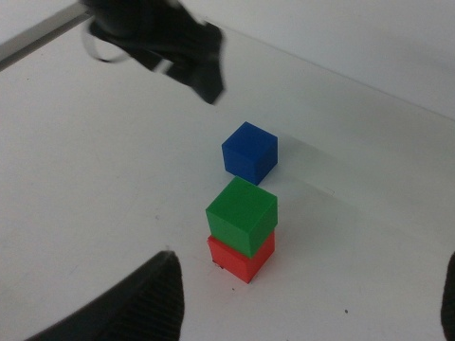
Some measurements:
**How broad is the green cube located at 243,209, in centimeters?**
The green cube located at 243,209: about 6.5 centimeters.

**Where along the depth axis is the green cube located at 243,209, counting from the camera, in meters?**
0.405 meters.

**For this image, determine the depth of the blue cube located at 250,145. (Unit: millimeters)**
Somewhere near 530 millimeters.

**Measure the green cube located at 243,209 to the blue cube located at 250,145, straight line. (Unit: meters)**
~0.143 meters

